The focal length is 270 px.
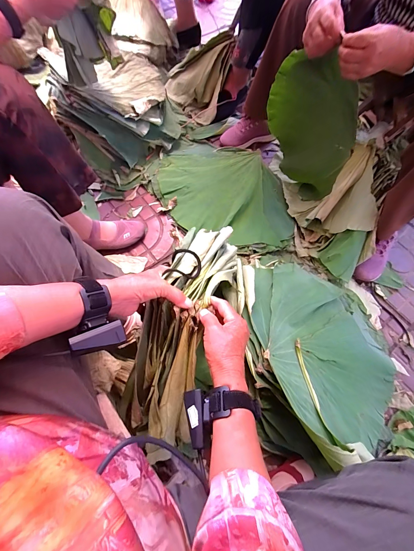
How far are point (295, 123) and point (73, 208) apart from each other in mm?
632

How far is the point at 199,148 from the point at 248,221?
357mm

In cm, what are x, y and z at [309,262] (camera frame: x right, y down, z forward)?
(30.8, -4.0, 79.8)

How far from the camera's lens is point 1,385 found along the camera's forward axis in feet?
0.972

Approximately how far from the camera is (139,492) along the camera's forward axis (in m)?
0.228

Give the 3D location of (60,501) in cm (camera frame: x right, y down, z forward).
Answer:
(-9.7, 15.1, 17.7)

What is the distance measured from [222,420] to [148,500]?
104mm

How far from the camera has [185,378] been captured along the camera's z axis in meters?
0.454

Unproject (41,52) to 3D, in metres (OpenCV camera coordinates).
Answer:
(-0.555, -0.751, 0.892)

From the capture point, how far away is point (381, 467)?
29.5 cm

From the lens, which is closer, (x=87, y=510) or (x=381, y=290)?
(x=87, y=510)

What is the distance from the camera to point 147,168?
0.934 m

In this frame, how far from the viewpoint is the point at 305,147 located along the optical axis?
76.6 cm

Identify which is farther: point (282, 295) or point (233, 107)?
point (233, 107)

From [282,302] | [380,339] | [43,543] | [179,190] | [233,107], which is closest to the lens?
[43,543]

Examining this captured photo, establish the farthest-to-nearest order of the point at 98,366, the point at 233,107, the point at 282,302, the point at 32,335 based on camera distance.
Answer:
the point at 233,107 → the point at 282,302 → the point at 98,366 → the point at 32,335

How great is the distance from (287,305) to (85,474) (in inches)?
20.76

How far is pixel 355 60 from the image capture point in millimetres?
505

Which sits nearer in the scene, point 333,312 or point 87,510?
point 87,510

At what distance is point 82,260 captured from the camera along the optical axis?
16.76 inches

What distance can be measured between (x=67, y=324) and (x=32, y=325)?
0.138ft

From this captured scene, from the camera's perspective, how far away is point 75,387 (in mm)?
342

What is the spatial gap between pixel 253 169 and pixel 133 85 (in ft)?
1.674
